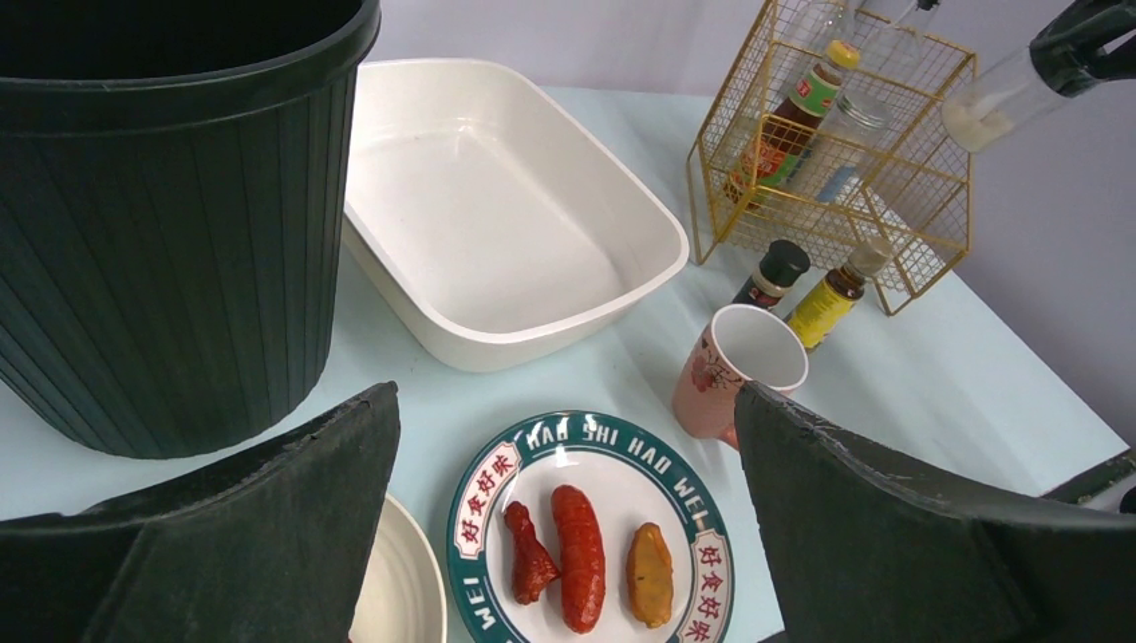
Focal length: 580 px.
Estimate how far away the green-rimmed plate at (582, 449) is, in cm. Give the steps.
Physical span ≈ 19.8 cm
Edge pixels: (448, 527), (724, 527)
Span in the image = 724 - 448 = 276 px
Distance from the camera = focal length × physical span / span in the image = 580 × 19.8 / 276 = 41.6 cm
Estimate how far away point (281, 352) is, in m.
0.342
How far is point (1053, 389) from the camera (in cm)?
69.8
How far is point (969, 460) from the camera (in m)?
0.575
